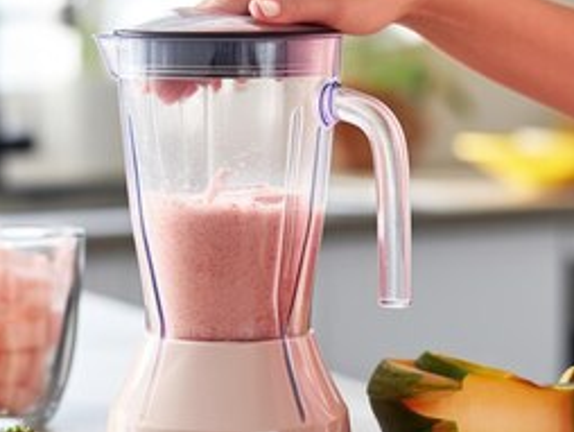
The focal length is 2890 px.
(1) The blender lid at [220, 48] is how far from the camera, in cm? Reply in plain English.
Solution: The blender lid at [220, 48] has a depth from the camera of 190.4 cm.
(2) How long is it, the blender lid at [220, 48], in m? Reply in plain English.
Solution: The physical length of the blender lid at [220, 48] comes to roughly 0.159 m.
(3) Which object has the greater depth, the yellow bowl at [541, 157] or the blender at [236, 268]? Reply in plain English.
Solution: Checking the yellow bowl at [541, 157] against the blender at [236, 268], the farther from the camera turns out to be the yellow bowl.
